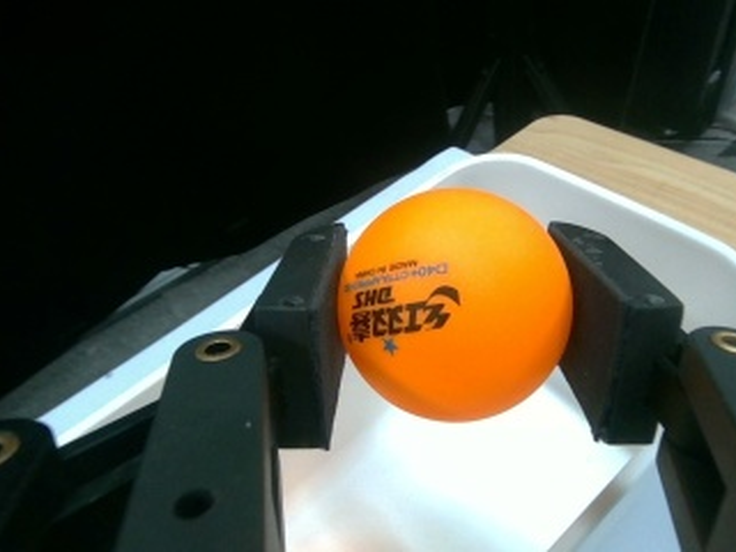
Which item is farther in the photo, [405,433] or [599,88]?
[599,88]

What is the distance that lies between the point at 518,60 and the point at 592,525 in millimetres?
1331

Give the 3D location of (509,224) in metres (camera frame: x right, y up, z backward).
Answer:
(0.024, 0.009, -0.084)

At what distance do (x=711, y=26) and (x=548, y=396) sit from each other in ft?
4.092

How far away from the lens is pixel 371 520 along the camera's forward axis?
0.189 meters

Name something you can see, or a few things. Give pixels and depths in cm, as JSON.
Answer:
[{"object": "white tray", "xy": [718, 270], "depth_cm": 11.9}, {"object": "ball", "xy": [454, 304], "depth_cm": 7.6}]

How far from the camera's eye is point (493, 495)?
0.186 metres

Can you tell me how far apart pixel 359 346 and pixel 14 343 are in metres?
1.238

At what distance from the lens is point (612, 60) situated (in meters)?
1.075

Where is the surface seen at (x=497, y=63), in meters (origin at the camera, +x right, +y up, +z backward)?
(0.334, 0.546, -1.255)

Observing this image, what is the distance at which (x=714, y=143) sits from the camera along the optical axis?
4.263 ft

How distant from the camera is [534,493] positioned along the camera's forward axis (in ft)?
0.599

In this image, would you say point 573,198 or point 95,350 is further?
point 95,350

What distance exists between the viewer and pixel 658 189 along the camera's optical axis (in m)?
0.301

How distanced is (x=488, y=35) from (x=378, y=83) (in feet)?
1.165

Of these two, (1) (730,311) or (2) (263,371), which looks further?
(1) (730,311)

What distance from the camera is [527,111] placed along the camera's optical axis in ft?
4.303

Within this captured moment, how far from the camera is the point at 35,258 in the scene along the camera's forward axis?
3.287 feet
